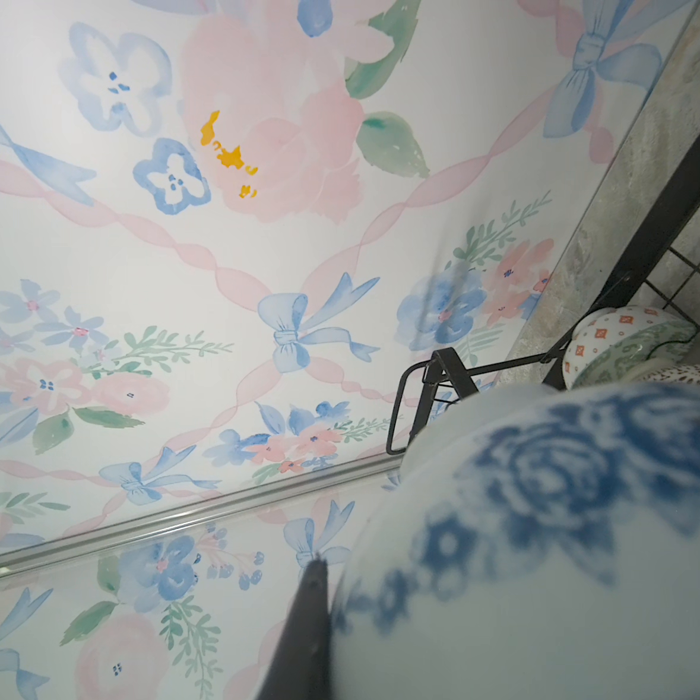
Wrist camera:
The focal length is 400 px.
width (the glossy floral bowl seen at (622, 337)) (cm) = 5
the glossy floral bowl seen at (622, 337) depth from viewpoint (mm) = 340
